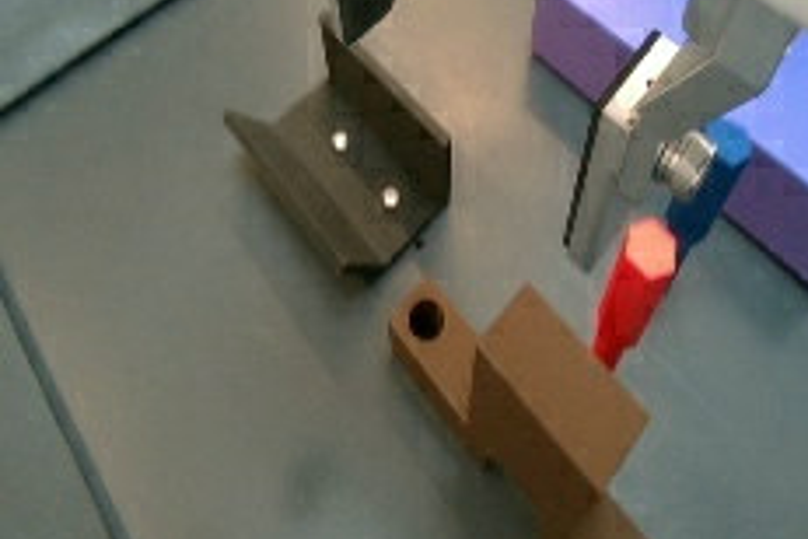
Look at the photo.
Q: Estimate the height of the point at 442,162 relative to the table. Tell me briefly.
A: Relative to the table, the height of the point at 442,162 is 37 mm.
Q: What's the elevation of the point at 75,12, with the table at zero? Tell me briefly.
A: Measured up from the table, the point at 75,12 is at 19 mm.
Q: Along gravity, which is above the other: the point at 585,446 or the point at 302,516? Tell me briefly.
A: The one that's higher is the point at 585,446.
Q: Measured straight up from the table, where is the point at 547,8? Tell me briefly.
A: Relative to the table, the height of the point at 547,8 is 39 mm.
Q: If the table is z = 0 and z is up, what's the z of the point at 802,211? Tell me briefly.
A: The point at 802,211 is 40 mm above the table.
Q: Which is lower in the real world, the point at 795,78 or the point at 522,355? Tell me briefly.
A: Of the point at 795,78 and the point at 522,355, the point at 795,78 is lower.
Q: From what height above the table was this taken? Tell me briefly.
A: The lens's height over the table is 294 mm.
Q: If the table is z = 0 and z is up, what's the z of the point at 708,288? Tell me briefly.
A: Measured up from the table, the point at 708,288 is at 0 mm.
